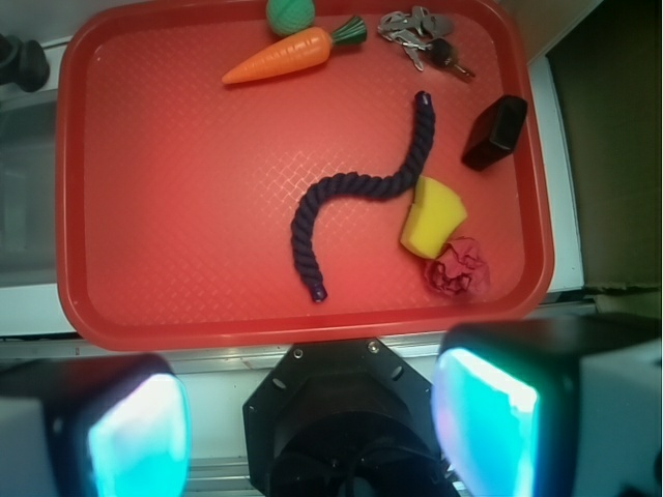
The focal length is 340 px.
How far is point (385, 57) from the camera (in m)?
0.305
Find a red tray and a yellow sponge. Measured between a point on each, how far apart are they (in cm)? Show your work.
Red tray: pixel (94, 187), depth: about 29.3 cm
Yellow sponge: pixel (431, 217), depth: about 27.6 cm
Gap across the image: about 29.1 cm
Depth gap = 29.3 - 27.6 = 1.7 cm
Distance = sqrt(gap across the image^2 + depth gap^2) = sqrt(29.1^2 + 1.7^2) = 29.1 cm
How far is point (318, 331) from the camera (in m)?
0.270
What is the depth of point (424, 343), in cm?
28.7
